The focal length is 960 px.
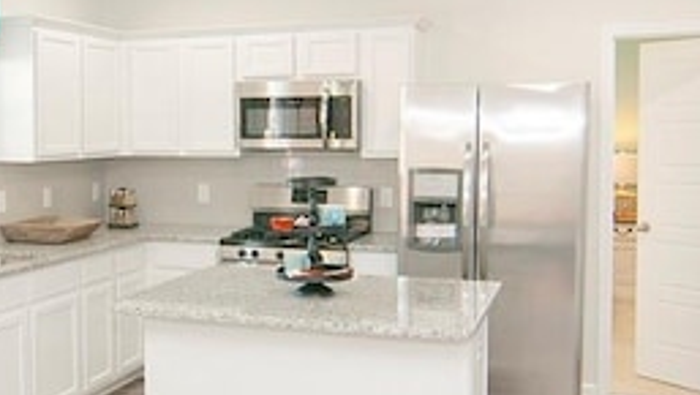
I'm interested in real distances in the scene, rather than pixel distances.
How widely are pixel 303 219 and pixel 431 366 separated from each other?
2.46m

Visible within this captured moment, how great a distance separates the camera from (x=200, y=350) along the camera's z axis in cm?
374

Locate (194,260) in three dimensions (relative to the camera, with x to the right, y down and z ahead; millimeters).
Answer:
(-962, 386, 5855)

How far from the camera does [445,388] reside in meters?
3.49

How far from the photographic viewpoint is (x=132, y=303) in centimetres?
366

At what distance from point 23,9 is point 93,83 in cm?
62

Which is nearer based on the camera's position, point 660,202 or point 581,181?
point 581,181

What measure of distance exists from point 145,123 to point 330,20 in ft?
4.49

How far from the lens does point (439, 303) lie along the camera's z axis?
3.75m

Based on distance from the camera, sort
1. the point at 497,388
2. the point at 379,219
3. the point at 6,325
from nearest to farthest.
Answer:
the point at 6,325, the point at 497,388, the point at 379,219

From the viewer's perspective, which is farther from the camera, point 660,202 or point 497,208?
point 660,202

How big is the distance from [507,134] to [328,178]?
133 cm

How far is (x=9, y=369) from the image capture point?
14.7 ft

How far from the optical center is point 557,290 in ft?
17.0

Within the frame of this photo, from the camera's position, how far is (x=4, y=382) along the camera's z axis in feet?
14.6

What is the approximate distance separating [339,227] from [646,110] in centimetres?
218

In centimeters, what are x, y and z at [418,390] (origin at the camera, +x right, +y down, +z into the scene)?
(23, 69, 351)

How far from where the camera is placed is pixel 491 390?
5265mm

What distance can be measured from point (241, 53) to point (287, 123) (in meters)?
0.55

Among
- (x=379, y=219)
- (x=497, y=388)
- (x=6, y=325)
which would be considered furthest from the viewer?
(x=379, y=219)

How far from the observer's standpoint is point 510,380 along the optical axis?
17.1 ft

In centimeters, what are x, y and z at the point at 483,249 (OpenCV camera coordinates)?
(68, 27, 523)

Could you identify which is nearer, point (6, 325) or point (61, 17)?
point (6, 325)
